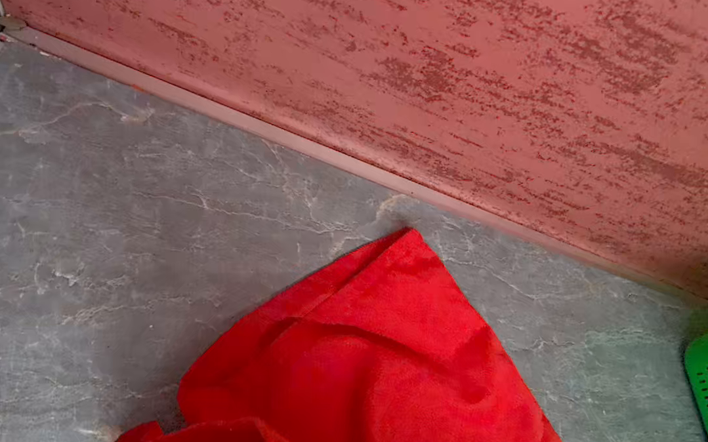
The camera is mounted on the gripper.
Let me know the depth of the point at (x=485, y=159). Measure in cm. 51.0 cm
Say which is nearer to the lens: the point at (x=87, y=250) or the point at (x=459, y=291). the point at (x=87, y=250)
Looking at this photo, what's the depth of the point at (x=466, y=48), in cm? 40.3 cm
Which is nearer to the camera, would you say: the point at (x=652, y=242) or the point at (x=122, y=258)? the point at (x=122, y=258)
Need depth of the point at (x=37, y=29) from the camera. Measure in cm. 42.9 cm
